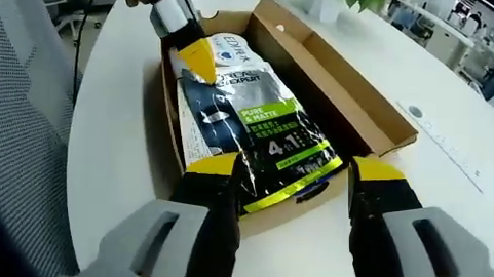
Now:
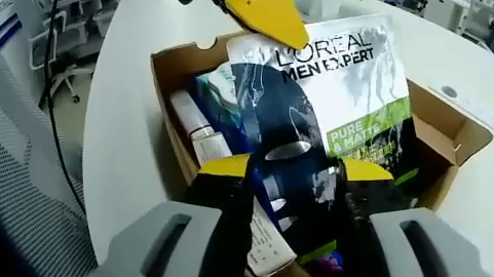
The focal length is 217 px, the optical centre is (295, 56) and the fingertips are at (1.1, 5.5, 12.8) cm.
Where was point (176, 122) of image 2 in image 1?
[168, 70]
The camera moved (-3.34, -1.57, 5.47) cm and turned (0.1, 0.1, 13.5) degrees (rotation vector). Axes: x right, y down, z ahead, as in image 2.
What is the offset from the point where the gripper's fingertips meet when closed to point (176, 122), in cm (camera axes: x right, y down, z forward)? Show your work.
Match in image 1: (168, 70)
Lens distortion: too large to triangulate
Estimated depth ~ 22.0 cm
Right of the camera ~ -14.1 cm
Down from the camera ~ 7.8 cm
Offset = (right, down, depth) - fingertips = (-14.1, 7.8, 22.0) - (1.1, 5.5, 12.8) = (-15.2, 2.3, 9.2) cm
If I closed now, would that point be between the fingertips? no
